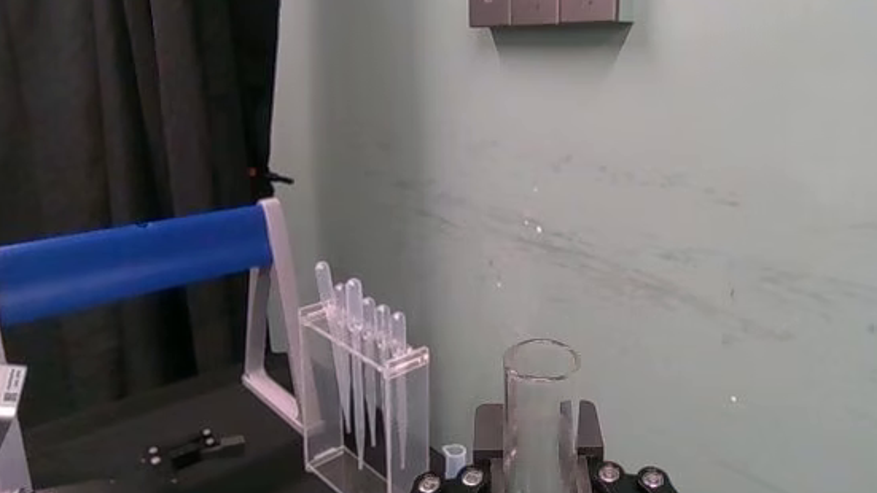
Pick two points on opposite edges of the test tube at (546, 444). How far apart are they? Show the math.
Actual size: about 1.7 cm
Opposite edges: (503, 444), (575, 444)
Apparent size = 575 - 503 = 72 px
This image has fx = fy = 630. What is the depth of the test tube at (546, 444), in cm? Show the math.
Depth = focal length * actual size / apparent size = 630 * 1.7 / 72 = 14.9 cm
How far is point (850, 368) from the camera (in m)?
0.639
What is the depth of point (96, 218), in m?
1.113
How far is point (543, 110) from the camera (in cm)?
90.6
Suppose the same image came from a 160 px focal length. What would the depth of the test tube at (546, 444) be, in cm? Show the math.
Depth = focal length * actual size / apparent size = 160 * 1.7 / 72 = 3.8 cm
